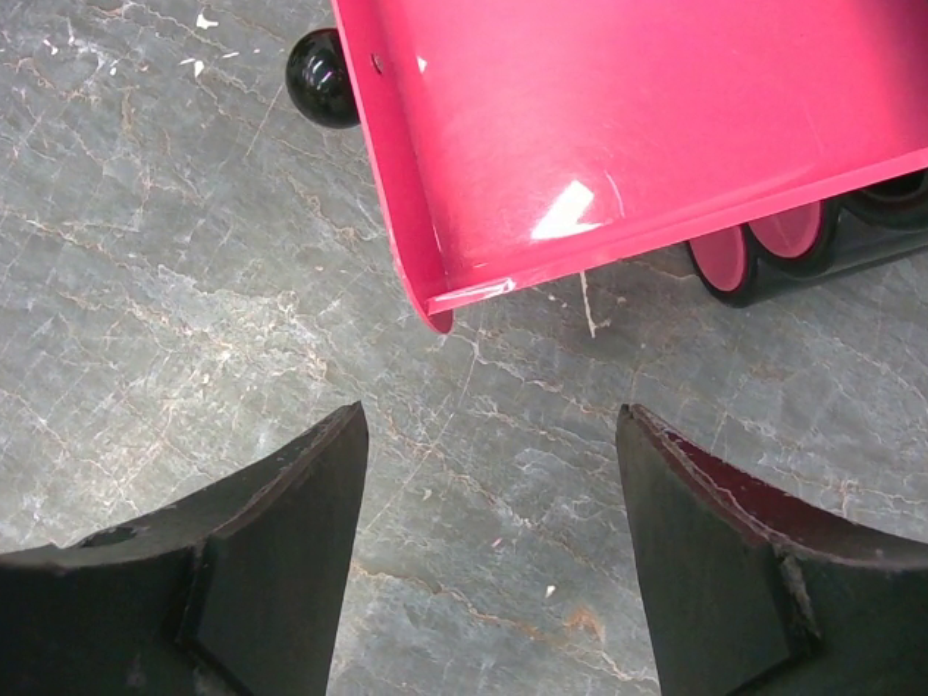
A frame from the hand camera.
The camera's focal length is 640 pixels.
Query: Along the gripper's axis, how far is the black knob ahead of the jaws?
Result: 0.109 meters
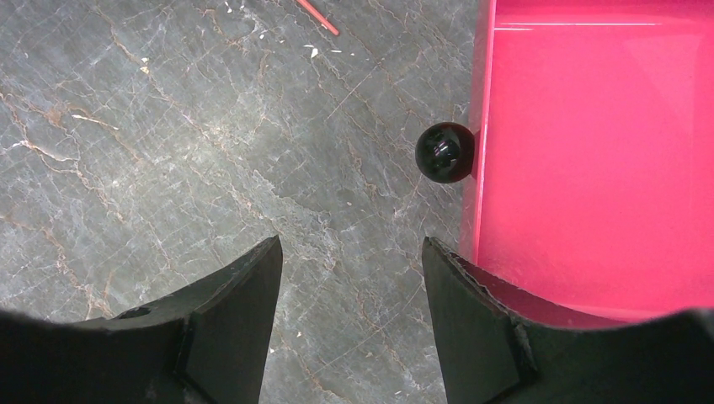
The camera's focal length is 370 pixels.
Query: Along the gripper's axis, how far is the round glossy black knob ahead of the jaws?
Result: 0.050 meters
